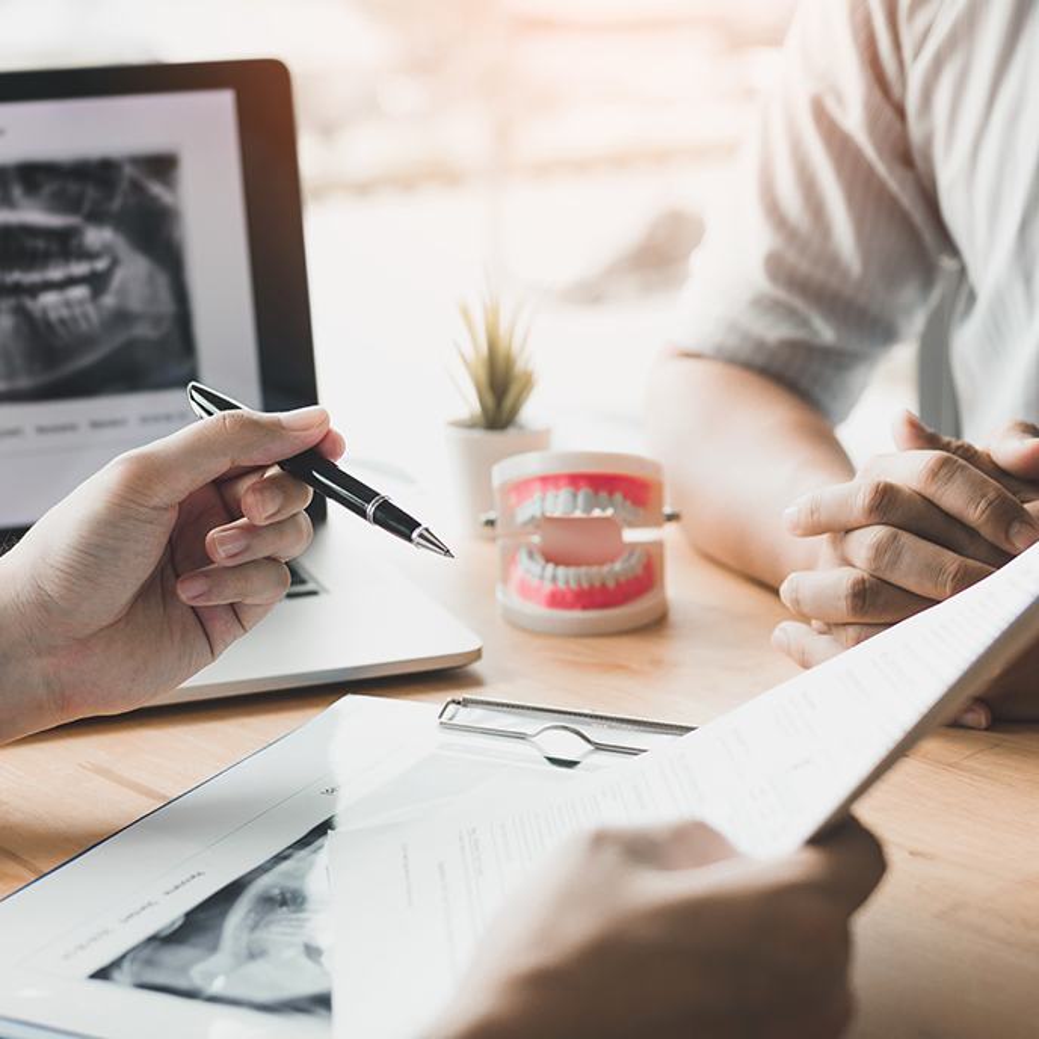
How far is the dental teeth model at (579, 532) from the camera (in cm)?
94.8
